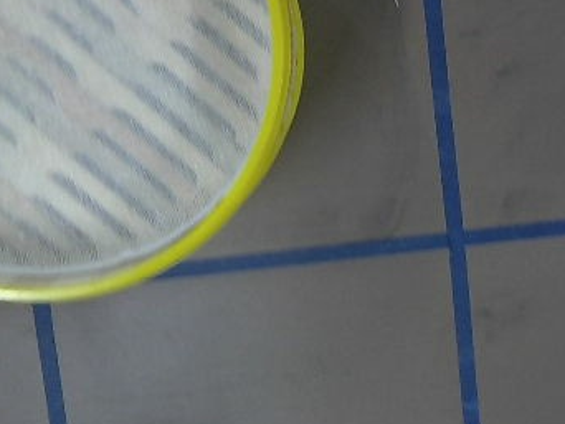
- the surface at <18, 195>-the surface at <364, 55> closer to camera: surface at <18, 195>
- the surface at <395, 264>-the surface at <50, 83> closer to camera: surface at <50, 83>
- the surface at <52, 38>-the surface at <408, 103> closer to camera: surface at <52, 38>
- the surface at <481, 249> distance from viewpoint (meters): 0.442
